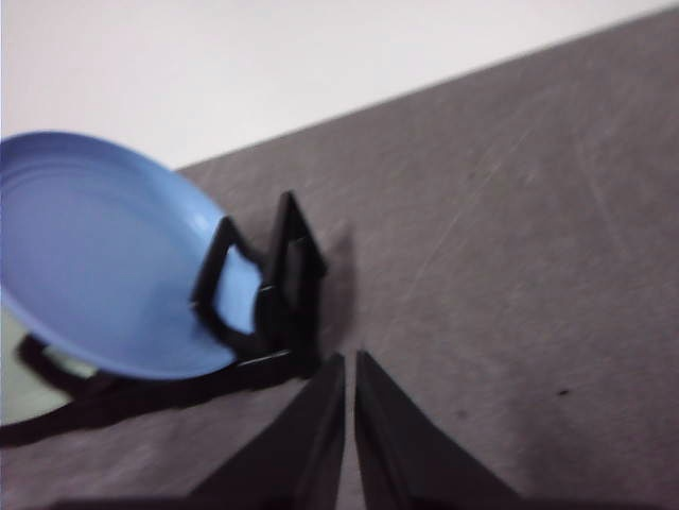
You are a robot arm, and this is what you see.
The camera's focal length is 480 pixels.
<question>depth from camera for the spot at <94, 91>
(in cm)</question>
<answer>69.9</answer>
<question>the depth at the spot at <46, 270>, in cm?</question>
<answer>28.5</answer>
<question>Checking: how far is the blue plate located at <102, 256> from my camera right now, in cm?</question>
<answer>32.6</answer>
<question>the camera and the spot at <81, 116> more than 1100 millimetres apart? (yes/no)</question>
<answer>no</answer>
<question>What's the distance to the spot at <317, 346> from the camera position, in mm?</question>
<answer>324</answer>
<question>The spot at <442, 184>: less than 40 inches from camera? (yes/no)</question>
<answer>yes</answer>
